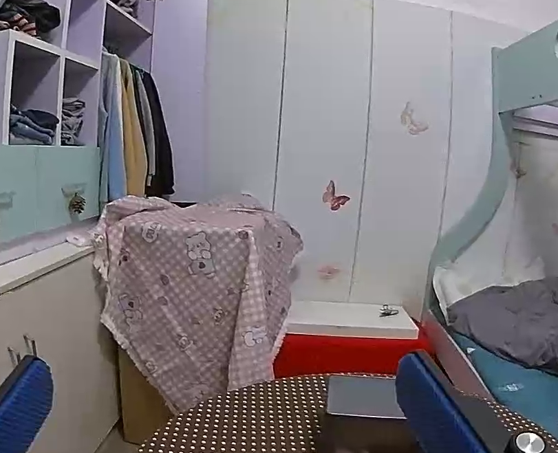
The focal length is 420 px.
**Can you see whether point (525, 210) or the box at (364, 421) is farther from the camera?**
point (525, 210)

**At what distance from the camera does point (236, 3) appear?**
5.9 feet

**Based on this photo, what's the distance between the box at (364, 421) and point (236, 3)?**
6.1 feet

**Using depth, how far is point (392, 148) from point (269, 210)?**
2.1 feet

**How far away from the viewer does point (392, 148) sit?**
6.1 feet

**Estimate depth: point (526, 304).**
4.9 feet

